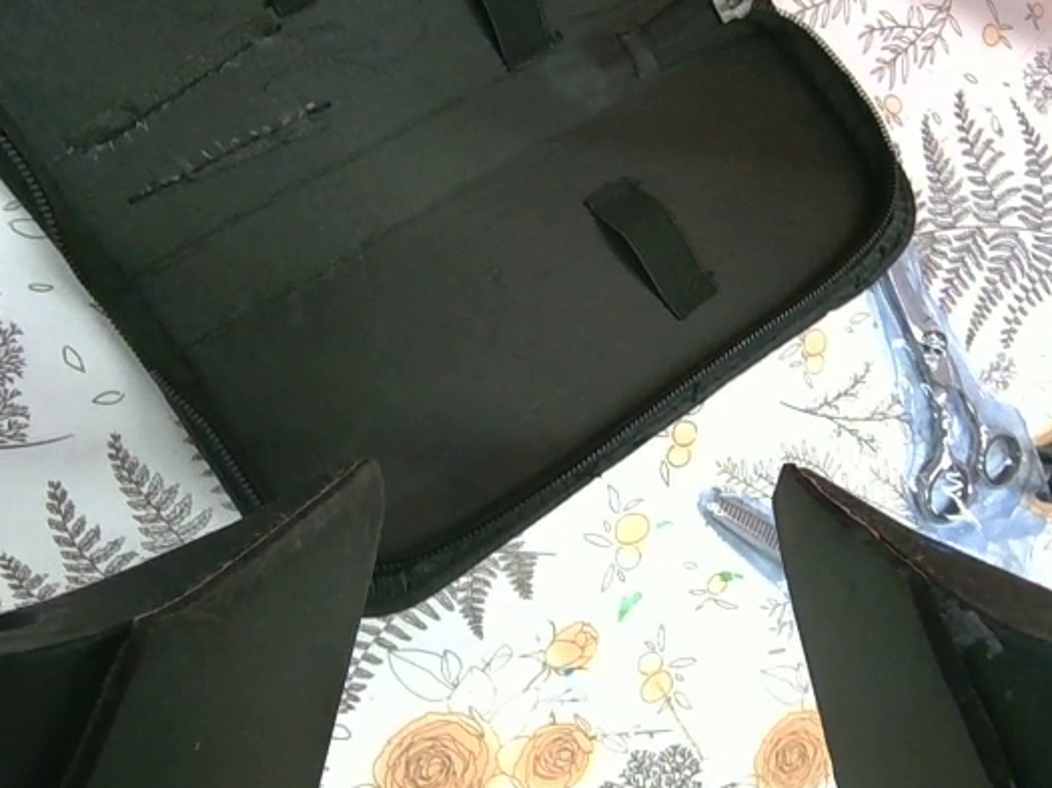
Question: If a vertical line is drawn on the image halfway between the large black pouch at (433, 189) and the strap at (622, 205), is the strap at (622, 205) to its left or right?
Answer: right

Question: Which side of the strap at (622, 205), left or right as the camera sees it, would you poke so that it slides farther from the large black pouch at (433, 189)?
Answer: left

